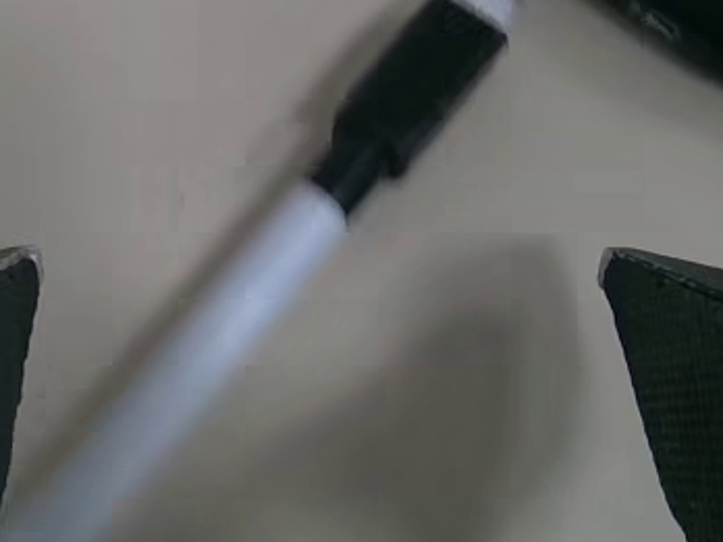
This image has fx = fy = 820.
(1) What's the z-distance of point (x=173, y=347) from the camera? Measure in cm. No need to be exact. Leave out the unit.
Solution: 11
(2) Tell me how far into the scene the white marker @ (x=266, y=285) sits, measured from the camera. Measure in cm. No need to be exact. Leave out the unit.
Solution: 11
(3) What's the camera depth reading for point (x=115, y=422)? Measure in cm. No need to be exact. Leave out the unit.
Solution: 10
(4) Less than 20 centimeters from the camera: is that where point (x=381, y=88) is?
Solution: yes
